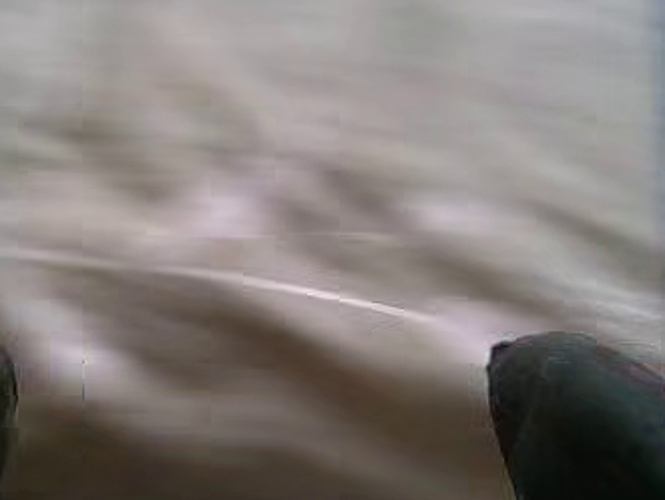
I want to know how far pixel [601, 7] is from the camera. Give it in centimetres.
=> 29.2 cm.
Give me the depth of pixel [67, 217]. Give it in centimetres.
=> 25.4 cm.
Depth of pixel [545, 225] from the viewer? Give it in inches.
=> 10.5 in.
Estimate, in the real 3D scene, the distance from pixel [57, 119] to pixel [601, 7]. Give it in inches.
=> 7.3 in.
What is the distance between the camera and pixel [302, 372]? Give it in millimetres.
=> 259 mm.
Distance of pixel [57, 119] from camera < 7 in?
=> No.
